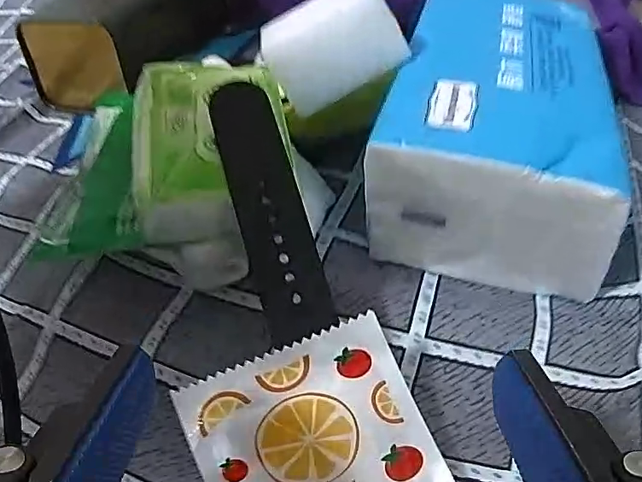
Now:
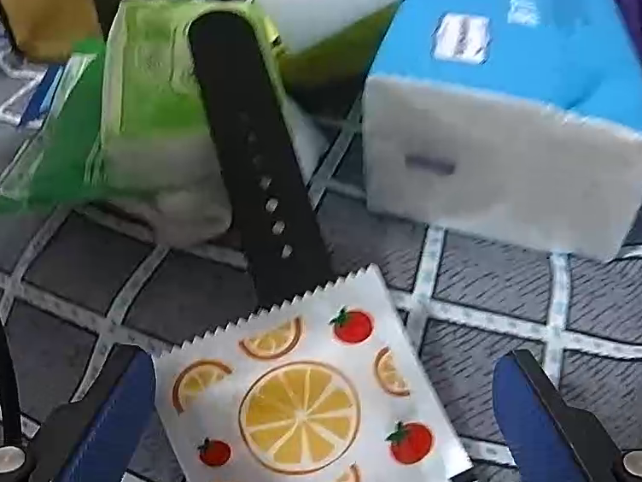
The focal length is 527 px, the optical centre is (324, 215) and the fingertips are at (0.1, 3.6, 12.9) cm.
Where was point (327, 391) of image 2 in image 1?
[331, 418]
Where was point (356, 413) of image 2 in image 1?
[356, 437]
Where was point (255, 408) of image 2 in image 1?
[269, 432]
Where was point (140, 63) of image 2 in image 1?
[166, 127]
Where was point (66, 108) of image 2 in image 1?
[97, 162]
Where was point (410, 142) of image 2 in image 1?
[405, 201]
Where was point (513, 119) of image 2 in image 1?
[496, 180]
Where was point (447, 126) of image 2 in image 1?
[438, 186]
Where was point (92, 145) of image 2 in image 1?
[123, 198]
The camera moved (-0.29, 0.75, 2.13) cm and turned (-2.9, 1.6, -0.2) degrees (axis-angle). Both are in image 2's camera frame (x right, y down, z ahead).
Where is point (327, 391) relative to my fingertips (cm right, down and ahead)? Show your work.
In image 1: (331, 418)
Lens distortion: small
With the camera's turn undone = (331, 418) rotated by (2.9, -1.6, 0.2) degrees = (316, 388)
Parallax in x = 316 - 327 = -11 px
Pixels from centre = 316 - 324 = -8 px
Depth = (focal length * move right - pixels from centre * move ahead) / parallax = (527 * (-0.29) - (-8) * 2.13) / (-11) = (-152.83 - (-17.04)) / (-11) = -135.79 / (-11) = 12.3 cm
Right of the camera ≈ 0.1 cm
Down from the camera ≈ 4.3 cm
From the fingertips = (right, down, depth) - fingertips = (0.1, 4.3, 12.3) - (0.1, 3.6, 12.9) = (0.0, 0.7, -0.6) cm
Between the fingers? yes
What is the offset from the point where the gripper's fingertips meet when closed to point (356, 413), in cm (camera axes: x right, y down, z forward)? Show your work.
In image 1: (356, 437)
Lens distortion: noticeable, but triangulation still works here
With the camera's turn undone = (356, 437) rotated by (2.9, -1.6, 0.2) degrees = (340, 406)
Parallax in x = 340 - 356 = -16 px
Pixels from centre = 340 - 324 = 16 px
Depth = (focal length * move right - pixels from centre * move ahead) / parallax = (527 * (-0.29) - 16 * 2.13) / (-16) = (-152.83 - 34.08) / (-16) = -186.91 / (-16) = 11.7 cm
Right of the camera ≈ 0.7 cm
Down from the camera ≈ 4.6 cm
From the fingertips = (right, down, depth) - fingertips = (0.7, 4.6, 11.7) - (0.1, 3.6, 12.9) = (0.6, 1.0, -1.2) cm
Between the fingers? yes
